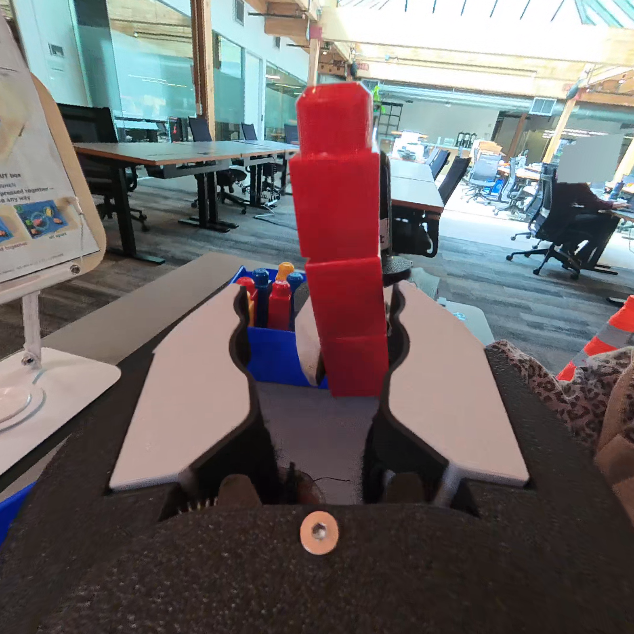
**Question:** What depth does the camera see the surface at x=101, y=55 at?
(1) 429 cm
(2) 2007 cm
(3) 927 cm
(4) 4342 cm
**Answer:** 1

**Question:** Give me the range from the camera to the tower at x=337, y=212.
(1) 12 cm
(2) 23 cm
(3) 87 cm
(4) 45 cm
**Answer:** 1

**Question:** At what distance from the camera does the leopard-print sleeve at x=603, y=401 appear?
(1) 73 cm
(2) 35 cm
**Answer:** 2

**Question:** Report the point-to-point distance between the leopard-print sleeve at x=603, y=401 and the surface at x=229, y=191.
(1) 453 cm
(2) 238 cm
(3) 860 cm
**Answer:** 1

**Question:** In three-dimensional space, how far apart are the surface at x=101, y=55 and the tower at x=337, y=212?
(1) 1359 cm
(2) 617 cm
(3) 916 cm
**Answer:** 2

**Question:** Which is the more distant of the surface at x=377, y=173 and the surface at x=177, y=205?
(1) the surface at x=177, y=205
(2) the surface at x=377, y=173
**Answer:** 1

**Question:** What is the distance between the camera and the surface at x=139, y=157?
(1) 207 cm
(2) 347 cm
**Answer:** 1

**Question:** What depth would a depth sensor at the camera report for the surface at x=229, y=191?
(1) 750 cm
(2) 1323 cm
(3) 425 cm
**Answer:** 3

